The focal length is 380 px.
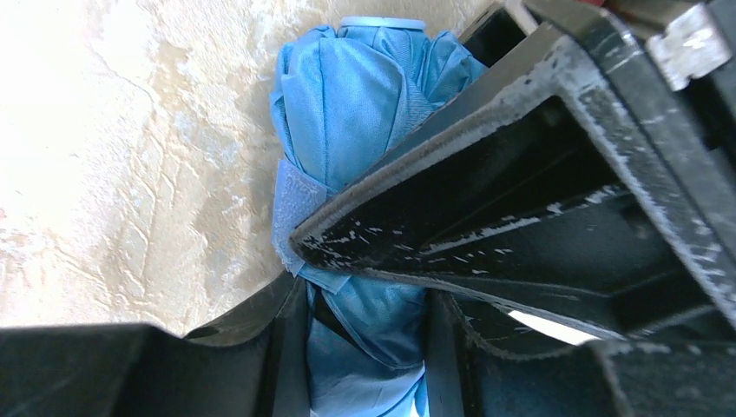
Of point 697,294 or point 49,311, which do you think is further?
point 49,311

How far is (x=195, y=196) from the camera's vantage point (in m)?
0.138

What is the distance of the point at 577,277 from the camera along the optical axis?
0.088m

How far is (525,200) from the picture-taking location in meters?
0.076

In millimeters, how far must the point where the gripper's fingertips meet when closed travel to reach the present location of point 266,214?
49

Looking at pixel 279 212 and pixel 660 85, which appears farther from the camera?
pixel 279 212

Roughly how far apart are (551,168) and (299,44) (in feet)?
0.240

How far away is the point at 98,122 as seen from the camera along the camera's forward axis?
0.391 feet

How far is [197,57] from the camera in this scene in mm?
124

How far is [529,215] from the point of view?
0.255ft

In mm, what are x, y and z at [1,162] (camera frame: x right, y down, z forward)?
(-113, -16, 113)

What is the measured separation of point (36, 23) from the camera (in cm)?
10.6

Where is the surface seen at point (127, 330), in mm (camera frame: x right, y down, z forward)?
(-26, 12, 40)

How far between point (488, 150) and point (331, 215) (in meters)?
0.043

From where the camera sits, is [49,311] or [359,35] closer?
[359,35]

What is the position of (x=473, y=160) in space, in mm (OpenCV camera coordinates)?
(19, -10, 72)

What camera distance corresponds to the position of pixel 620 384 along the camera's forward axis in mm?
37

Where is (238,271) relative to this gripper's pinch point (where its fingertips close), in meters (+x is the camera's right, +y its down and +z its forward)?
(-0.054, -0.003, 0.005)

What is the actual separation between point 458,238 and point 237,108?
0.093 meters

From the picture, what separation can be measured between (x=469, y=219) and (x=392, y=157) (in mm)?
22

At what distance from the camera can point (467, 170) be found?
7.4 cm

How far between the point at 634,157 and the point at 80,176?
15.0cm

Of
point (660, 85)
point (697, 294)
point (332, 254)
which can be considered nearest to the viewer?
point (660, 85)

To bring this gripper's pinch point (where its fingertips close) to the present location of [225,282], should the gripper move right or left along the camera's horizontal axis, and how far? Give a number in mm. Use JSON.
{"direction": "left", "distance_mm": 59}

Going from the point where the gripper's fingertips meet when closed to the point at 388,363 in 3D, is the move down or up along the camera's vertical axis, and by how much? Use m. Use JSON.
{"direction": "down", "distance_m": 0.020}

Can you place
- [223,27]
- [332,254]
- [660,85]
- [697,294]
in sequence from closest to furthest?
[660,85]
[697,294]
[332,254]
[223,27]
